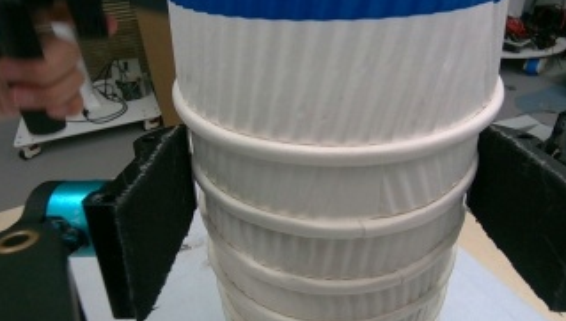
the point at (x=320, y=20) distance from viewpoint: 5.8 centimeters
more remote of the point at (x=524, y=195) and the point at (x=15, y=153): The point at (x=15, y=153)
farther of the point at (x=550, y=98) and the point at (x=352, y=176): The point at (x=550, y=98)
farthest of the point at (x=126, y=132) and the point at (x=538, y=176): The point at (x=126, y=132)
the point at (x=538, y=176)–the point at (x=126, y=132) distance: 213.1 centimeters
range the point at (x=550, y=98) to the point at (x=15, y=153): 285.9 centimeters
